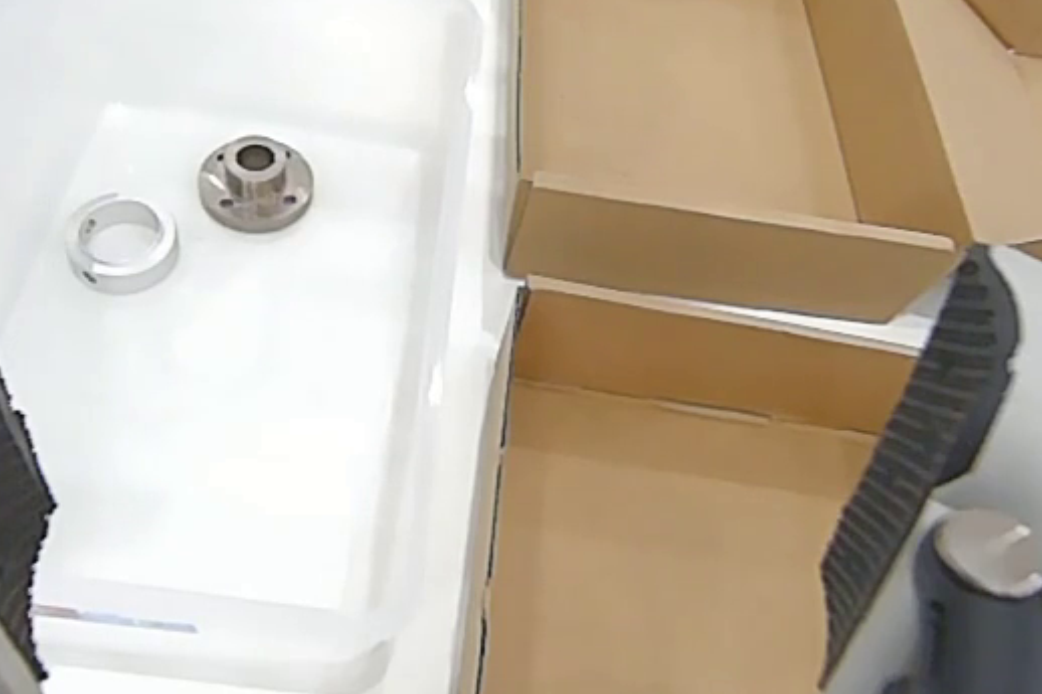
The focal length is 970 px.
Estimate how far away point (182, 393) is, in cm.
41.7
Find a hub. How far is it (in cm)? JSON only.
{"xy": [260, 182], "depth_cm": 46.2}
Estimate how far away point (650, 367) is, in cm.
43.1
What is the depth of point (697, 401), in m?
0.45
